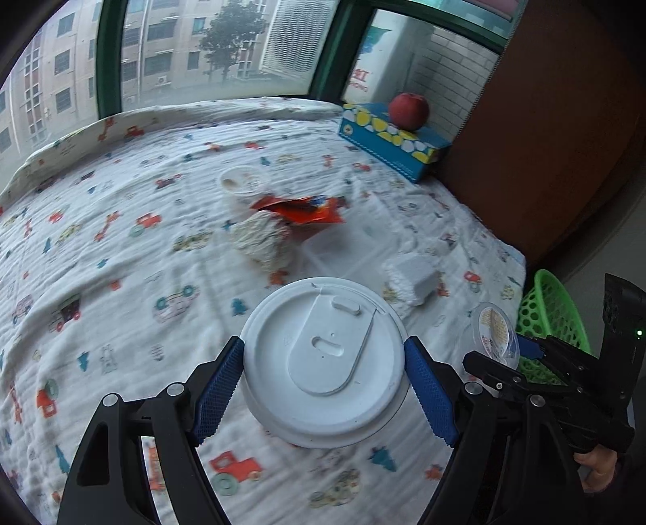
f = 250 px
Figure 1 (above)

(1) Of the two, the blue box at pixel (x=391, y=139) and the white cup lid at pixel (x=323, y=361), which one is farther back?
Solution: the blue box
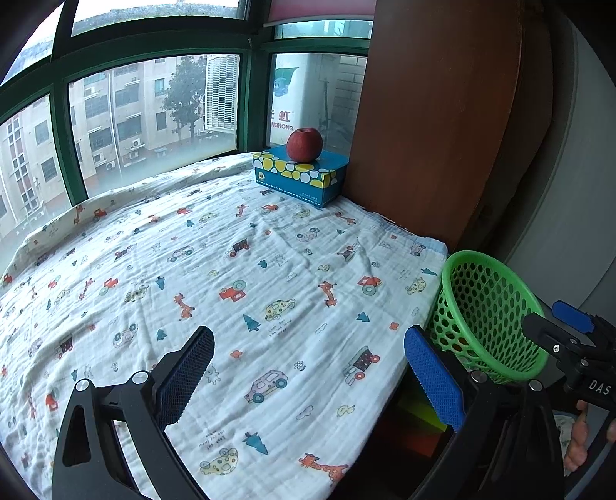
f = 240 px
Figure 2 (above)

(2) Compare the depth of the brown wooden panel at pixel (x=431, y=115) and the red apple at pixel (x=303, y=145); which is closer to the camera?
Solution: the brown wooden panel
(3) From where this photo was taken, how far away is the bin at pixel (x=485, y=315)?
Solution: 41.7 centimetres
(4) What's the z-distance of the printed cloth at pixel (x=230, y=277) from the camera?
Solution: 36.2 centimetres
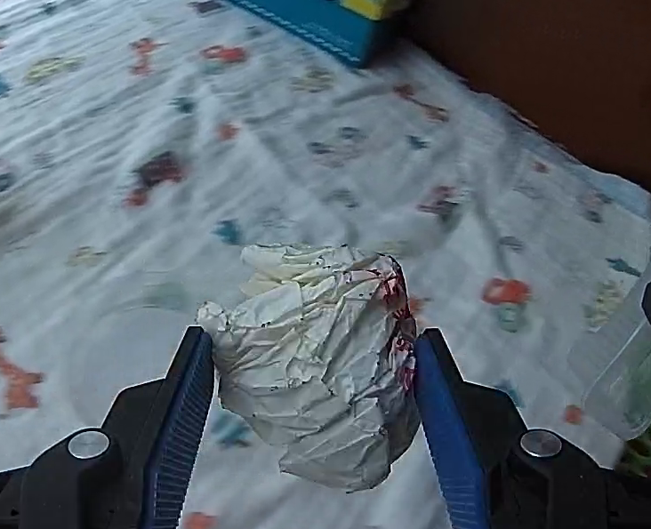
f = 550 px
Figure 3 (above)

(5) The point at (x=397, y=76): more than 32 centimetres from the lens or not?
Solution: yes
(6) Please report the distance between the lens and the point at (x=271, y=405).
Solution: 11.9 centimetres
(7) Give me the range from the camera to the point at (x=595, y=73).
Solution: 41.0 centimetres
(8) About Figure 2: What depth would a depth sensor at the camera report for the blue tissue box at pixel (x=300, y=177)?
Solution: 51.0 centimetres
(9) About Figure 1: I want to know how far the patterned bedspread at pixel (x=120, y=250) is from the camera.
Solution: 21.4 centimetres
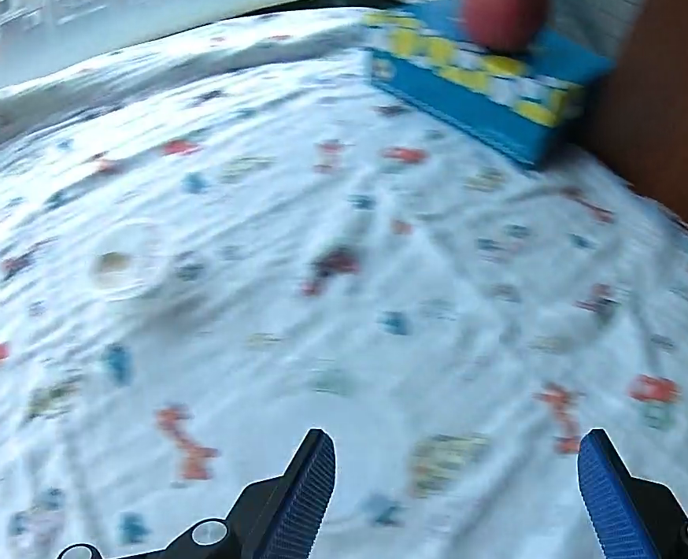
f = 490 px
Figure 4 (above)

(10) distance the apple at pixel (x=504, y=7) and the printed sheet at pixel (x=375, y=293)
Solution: 27.6 centimetres
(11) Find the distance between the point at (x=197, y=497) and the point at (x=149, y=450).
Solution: 4.0 centimetres
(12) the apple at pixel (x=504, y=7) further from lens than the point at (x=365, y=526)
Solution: yes
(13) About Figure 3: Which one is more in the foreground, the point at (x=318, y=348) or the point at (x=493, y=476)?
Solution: the point at (x=493, y=476)
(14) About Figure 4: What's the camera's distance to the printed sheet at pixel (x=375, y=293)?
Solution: 31.7 centimetres
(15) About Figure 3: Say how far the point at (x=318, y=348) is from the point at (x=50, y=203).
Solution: 23.7 centimetres
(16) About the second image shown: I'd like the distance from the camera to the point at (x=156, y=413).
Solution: 5.3 centimetres
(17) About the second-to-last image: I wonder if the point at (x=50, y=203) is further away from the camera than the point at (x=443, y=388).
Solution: yes
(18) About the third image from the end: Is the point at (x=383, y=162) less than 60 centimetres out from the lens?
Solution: yes
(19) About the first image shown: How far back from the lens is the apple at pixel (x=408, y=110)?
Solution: 38.9 centimetres
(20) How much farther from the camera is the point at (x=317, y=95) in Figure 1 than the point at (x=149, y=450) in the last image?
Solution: 39.8 centimetres
